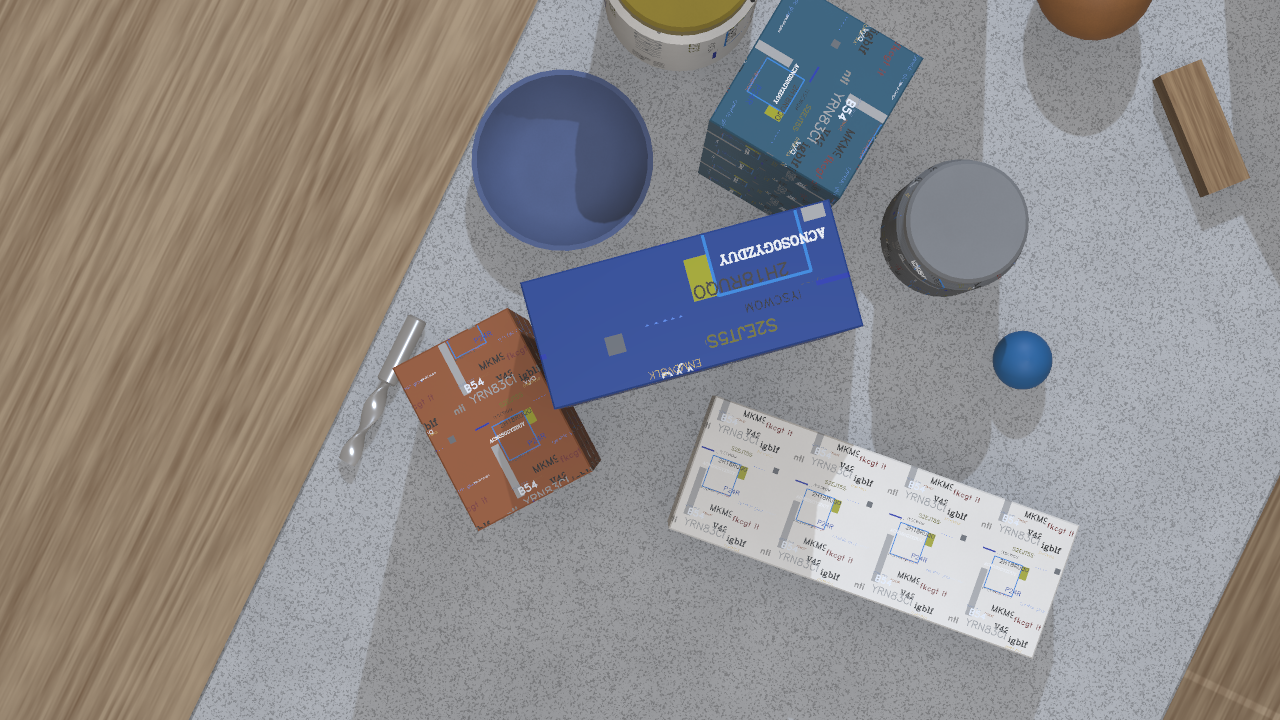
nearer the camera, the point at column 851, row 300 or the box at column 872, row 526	the point at column 851, row 300
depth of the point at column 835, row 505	1.033 metres
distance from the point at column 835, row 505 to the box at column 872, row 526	0.023 metres
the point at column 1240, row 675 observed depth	1.817 metres
